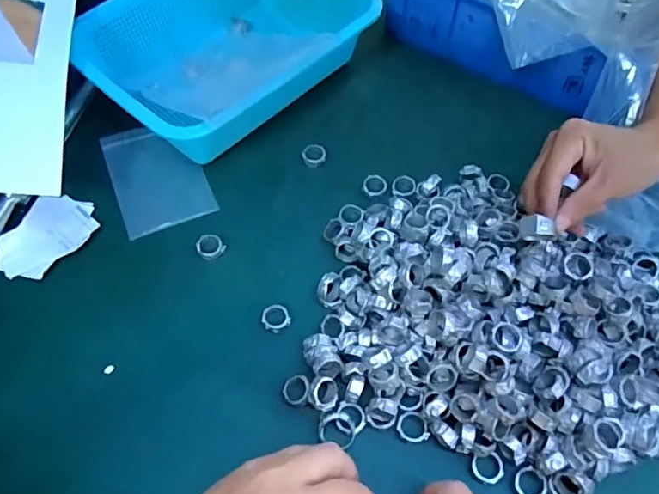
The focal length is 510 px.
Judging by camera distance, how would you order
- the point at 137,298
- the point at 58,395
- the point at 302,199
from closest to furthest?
the point at 58,395, the point at 137,298, the point at 302,199

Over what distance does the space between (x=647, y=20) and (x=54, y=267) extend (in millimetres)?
562

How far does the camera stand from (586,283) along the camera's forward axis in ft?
1.199

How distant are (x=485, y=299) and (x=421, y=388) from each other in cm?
8.2

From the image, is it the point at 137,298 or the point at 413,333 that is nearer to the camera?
the point at 413,333

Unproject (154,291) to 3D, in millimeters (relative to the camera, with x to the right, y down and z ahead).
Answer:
(-143, 37, 415)

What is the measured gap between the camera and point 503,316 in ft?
1.213

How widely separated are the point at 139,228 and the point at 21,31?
0.182 meters

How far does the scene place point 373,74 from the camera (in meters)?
0.561

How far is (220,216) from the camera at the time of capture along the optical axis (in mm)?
453

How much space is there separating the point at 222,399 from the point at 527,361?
0.224m

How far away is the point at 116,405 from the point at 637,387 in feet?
1.233

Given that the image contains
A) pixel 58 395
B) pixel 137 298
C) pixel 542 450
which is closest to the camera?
pixel 542 450

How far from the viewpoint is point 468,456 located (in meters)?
0.345

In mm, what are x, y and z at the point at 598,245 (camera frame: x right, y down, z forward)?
(225, -1, 419)

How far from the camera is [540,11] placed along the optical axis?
1.388 ft

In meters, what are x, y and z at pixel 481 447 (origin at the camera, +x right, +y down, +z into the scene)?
(0.105, 0.138, 0.343)

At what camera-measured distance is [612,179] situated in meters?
0.352

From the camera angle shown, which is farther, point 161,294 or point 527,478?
point 161,294

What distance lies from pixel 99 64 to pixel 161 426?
315 mm

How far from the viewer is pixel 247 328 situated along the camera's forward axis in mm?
401

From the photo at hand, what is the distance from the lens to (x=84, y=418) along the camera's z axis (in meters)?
0.370

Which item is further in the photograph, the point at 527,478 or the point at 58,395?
the point at 58,395
